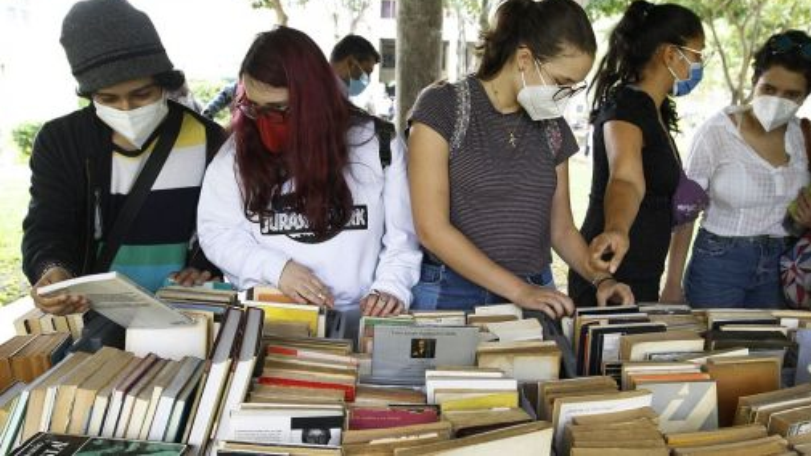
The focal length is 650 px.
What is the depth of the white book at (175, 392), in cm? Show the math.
Edge pixels: (192, 357), (149, 440)
Physical span ≈ 16.2 cm
Span in the image = √((192 - 149)² + (440 - 357)²) = 93 px
Depth = focal length · physical span / span in the image = 650 · 16.2 / 93 = 113.2 cm
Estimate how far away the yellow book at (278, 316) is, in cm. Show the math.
Edge pixels: (244, 305), (321, 311)
Physical span ≈ 18.9 cm
Span in the image = √((321 - 244)² + (311 - 305)²) = 77 px
Depth = focal length · physical span / span in the image = 650 · 18.9 / 77 = 159.5 cm
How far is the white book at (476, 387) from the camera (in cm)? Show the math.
Edge pixels: (425, 391), (516, 380)
Physical span ≈ 17.7 cm
Span in the image = √((516 - 425)² + (391 - 380)²) = 92 px
Depth = focal length · physical span / span in the image = 650 · 17.7 / 92 = 125.1 cm
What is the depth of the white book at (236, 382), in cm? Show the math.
Edge pixels: (259, 308), (225, 440)
Physical span ≈ 24.8 cm
Span in the image = √((259 - 225)² + (440 - 308)²) = 136 px
Depth = focal length · physical span / span in the image = 650 · 24.8 / 136 = 118.5 cm
